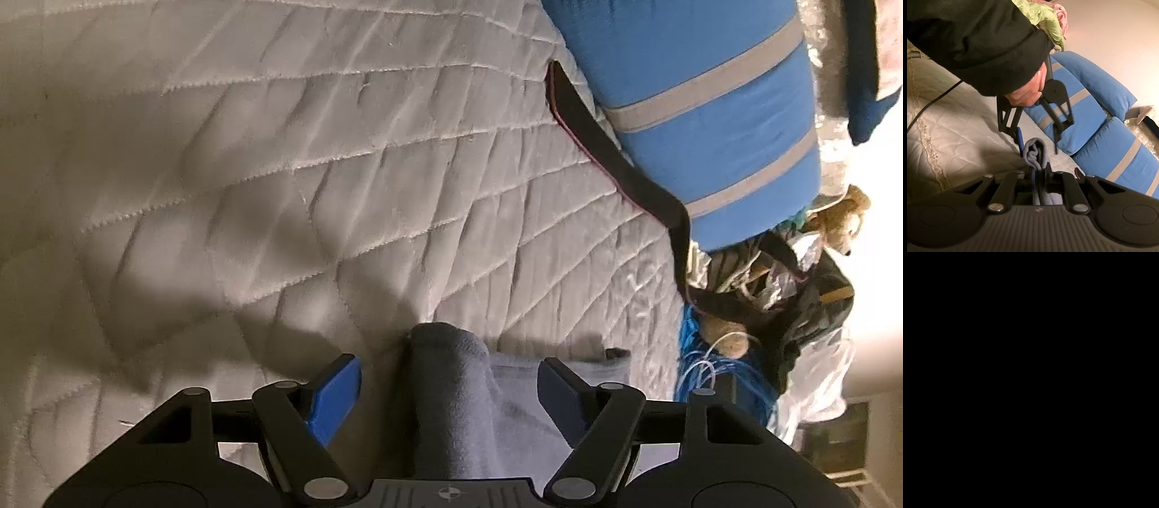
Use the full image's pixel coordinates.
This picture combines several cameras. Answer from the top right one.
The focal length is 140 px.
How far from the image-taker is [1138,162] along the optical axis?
0.516 meters

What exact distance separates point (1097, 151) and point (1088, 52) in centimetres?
86.8

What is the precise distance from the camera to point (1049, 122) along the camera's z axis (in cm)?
65.8

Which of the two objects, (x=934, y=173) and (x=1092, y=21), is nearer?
(x=934, y=173)

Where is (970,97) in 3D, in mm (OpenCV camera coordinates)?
(-165, -75, 348)

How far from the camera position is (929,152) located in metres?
0.145

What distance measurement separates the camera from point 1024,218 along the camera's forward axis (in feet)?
0.156

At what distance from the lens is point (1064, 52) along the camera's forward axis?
0.946 metres

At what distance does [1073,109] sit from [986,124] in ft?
1.524

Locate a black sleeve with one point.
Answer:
(971, 39)

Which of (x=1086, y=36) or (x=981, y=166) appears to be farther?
(x=1086, y=36)

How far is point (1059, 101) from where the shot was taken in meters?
0.225

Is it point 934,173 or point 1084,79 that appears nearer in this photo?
point 934,173

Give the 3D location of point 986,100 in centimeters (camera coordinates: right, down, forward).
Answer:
(-14.8, -8.3, 43.9)

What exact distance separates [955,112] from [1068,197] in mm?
246

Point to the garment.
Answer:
(1035,151)

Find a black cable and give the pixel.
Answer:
(915, 120)

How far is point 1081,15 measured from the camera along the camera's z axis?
1.051 metres

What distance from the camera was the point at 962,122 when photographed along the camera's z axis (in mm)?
231

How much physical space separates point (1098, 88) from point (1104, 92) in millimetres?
42
